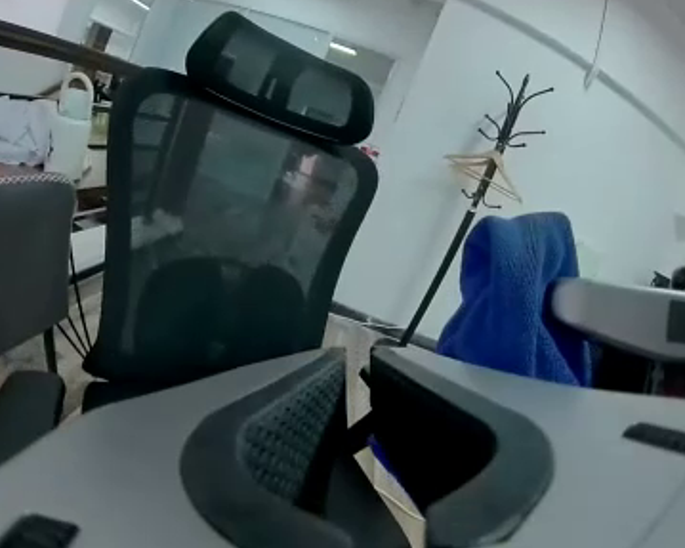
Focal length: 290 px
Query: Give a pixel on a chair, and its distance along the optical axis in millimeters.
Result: (235, 243), 519 millimeters
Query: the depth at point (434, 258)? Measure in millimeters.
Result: 1725 millimeters.
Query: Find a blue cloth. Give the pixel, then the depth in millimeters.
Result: (512, 296), 115 millimeters
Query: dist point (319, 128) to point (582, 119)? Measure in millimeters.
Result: 1851 millimeters.
